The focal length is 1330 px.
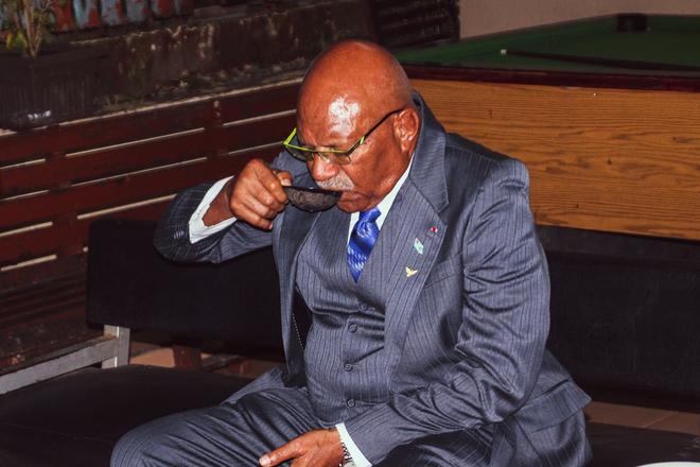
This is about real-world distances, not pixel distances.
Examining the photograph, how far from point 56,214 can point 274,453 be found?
3.72 m

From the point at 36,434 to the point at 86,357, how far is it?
548 millimetres

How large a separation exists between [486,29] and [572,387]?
5676mm

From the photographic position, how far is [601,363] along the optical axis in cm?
277

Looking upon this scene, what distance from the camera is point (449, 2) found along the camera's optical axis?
782cm

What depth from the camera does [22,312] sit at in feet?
15.6

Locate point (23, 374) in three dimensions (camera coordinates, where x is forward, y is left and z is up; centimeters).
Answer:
(362, 89, -38)

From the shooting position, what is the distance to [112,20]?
6812 mm

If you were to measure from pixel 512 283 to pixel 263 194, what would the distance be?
1.74 feet

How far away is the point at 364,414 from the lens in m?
2.40

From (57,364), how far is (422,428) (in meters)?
1.53

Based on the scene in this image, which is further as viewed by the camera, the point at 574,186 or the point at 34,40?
the point at 34,40

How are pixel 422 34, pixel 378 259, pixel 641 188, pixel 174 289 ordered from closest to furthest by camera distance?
pixel 378 259, pixel 174 289, pixel 641 188, pixel 422 34

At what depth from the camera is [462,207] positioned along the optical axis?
95.2 inches

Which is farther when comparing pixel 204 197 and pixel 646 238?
pixel 646 238

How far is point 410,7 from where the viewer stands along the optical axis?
676cm

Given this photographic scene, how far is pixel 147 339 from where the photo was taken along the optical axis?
5023 mm

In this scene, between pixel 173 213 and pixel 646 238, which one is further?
pixel 646 238

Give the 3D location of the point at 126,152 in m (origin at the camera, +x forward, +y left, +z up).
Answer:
(6.20, 1.04, 0.38)

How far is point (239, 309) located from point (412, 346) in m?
0.92

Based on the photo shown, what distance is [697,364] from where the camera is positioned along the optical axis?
265 centimetres

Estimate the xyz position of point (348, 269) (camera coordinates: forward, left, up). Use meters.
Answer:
(2.52, 0.00, -0.07)

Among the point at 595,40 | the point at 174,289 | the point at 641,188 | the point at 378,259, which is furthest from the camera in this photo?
the point at 595,40
